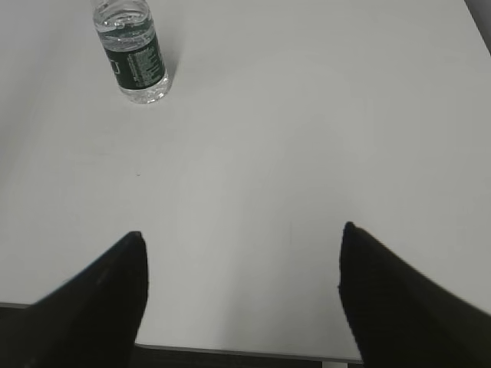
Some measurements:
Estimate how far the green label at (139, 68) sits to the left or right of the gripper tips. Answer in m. Around 0.111 m to the left.
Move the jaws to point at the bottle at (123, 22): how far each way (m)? Just 0.116 m to the left and 0.050 m up.
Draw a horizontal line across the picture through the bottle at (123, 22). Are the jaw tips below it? Yes.
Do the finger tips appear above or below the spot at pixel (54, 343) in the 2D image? In the 2D image, the finger tips are above the spot at pixel (54, 343).
